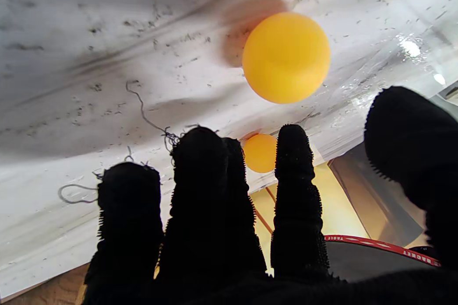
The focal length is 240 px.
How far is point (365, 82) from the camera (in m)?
0.269
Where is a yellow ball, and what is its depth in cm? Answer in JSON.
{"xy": [286, 54], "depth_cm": 9.5}
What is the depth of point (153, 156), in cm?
17.8
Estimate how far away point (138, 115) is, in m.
0.128
